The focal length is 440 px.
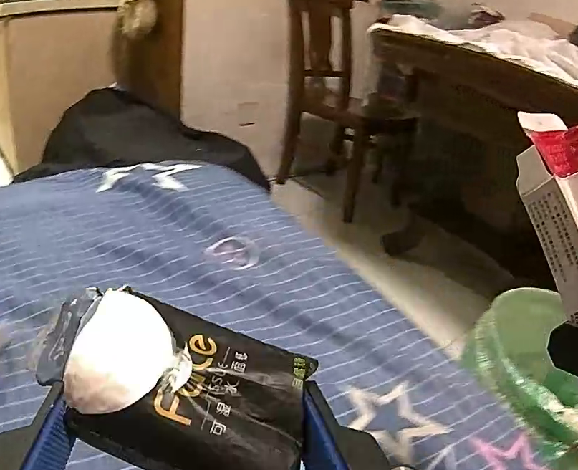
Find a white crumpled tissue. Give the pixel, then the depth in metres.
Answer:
[119,362], 0.100 metres

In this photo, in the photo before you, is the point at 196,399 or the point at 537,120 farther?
the point at 537,120

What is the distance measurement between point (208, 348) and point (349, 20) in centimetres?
209.0

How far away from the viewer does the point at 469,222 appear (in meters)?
1.430

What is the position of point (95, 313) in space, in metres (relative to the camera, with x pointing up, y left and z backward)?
(-0.021, 0.052, -0.109)

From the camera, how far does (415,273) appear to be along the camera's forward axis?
1.483 m

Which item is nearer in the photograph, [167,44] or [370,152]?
[167,44]

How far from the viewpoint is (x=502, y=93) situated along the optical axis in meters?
0.850

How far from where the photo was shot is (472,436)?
0.842 feet

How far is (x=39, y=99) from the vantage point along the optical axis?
1.436 metres

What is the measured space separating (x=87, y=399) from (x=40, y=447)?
0.023m

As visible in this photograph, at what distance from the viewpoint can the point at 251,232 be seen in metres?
0.424

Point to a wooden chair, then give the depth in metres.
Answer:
(330, 97), 1.871 metres

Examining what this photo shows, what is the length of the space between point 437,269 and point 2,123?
1919 millimetres

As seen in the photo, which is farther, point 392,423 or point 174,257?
point 174,257

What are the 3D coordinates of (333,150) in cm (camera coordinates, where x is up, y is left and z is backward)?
(41.3, -22.8, -214.9)

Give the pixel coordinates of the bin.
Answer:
(523, 362)

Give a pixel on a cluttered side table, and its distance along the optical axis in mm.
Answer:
(531, 89), 793 mm

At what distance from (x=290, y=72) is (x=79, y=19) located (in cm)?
90.3

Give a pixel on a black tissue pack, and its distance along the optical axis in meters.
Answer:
[223, 426], 0.100 meters

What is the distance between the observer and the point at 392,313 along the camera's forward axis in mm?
358

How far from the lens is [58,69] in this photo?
143.9 cm
